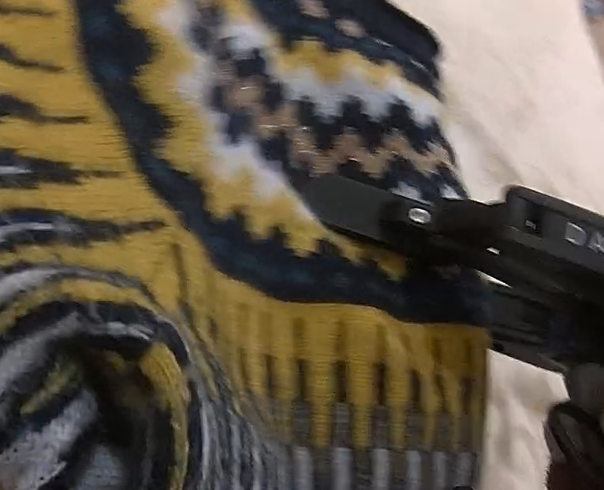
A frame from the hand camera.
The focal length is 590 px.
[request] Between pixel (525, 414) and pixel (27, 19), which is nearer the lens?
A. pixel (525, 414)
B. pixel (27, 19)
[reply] B. pixel (27, 19)
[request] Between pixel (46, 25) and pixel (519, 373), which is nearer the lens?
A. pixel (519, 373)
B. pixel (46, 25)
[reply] B. pixel (46, 25)
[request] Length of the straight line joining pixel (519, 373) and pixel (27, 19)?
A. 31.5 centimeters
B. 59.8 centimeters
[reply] A. 31.5 centimeters
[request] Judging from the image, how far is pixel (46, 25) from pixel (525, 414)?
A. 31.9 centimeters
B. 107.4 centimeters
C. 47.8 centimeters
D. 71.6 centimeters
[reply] A. 31.9 centimeters
